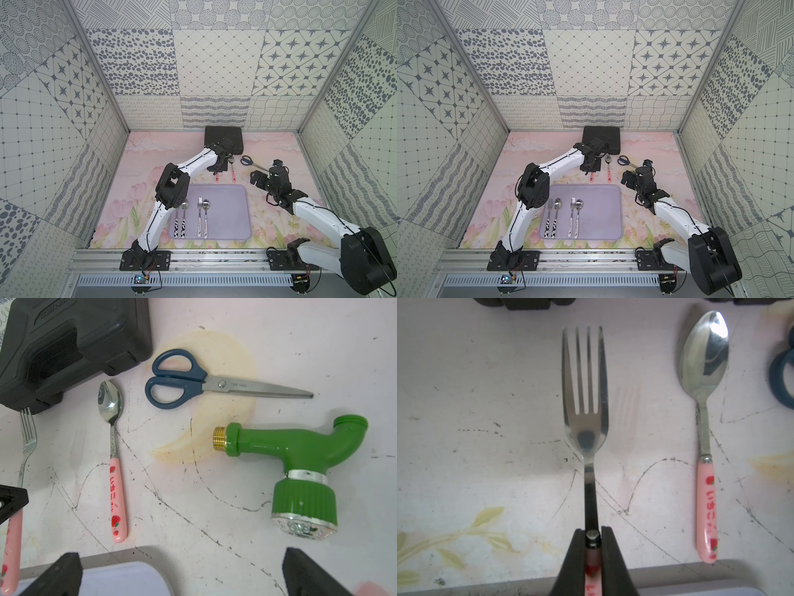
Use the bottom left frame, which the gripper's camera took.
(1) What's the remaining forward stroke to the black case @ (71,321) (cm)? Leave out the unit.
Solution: 23.6
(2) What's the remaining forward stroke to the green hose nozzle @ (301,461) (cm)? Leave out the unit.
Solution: 6.9
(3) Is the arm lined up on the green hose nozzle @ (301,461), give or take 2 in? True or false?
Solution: False.
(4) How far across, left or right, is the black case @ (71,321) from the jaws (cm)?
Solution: left 13.4
